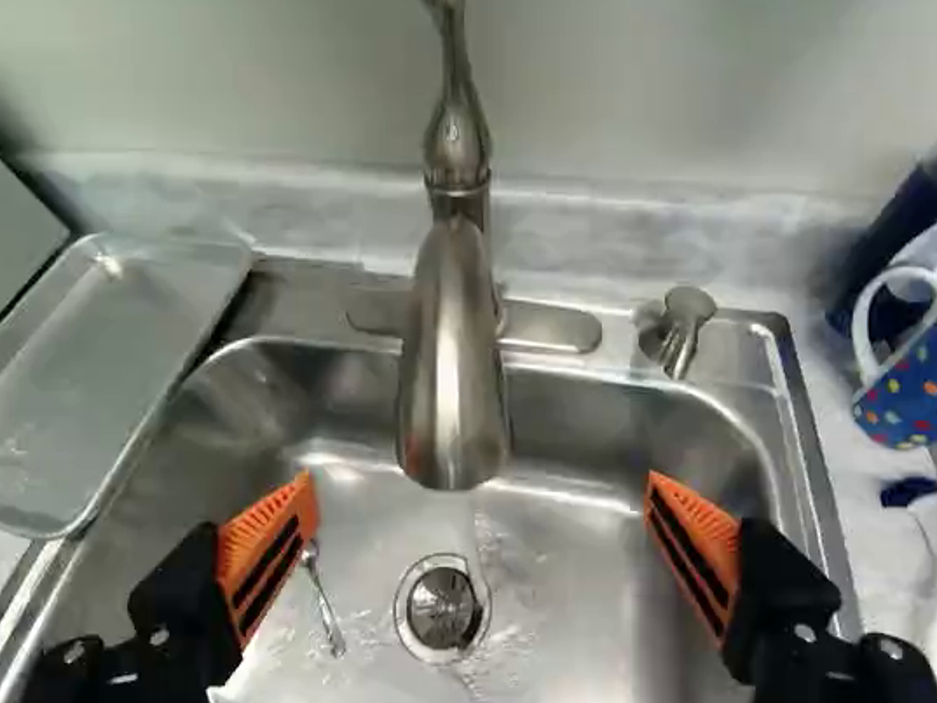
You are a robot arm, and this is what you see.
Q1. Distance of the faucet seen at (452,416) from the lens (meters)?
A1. 0.155 m

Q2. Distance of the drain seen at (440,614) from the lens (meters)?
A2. 0.465 m

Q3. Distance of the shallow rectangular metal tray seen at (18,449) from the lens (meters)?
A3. 0.346 m

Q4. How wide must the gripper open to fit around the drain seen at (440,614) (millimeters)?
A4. 99 mm

